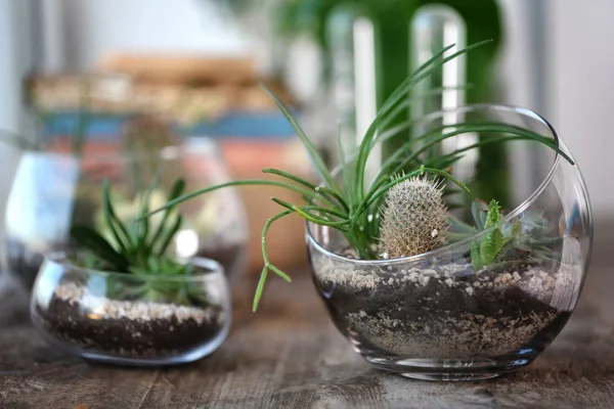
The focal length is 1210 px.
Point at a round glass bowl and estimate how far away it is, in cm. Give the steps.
Location: (467, 291)
Endpoints: (352, 343), (589, 212)
Apparent size = √((589 − 352)² + (343 − 212)²) = 271 px
True size ≈ 14.9 cm
Distance = focal length × true size / apparent size = 1210 × 14.9 / 271 = 66.5 cm
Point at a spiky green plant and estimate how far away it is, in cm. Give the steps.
Location: (349, 182)
Endpoints: (156, 210), (545, 136)
Apparent size = √((545 − 156)² + (210 − 136)²) = 396 px
True size ≈ 22.7 cm
Distance = focal length × true size / apparent size = 1210 × 22.7 / 396 = 69.4 cm
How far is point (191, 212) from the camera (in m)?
1.00
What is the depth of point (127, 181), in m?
0.99
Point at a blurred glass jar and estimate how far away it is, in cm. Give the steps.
Location: (132, 312)
Endpoints: (32, 306), (230, 318)
Apparent size = √((230 − 32)² + (318 − 306)²) = 198 px
True size ≈ 12.3 cm
Distance = focal length × true size / apparent size = 1210 × 12.3 / 198 = 75.2 cm
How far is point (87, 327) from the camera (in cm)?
73.5
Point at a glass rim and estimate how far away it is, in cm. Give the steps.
Location: (483, 232)
Endpoints: (336, 259), (557, 134)
Apparent size = √((557 − 336)² + (259 − 134)²) = 254 px
True size ≈ 13.7 cm
Distance = focal length × true size / apparent size = 1210 × 13.7 / 254 = 65.3 cm
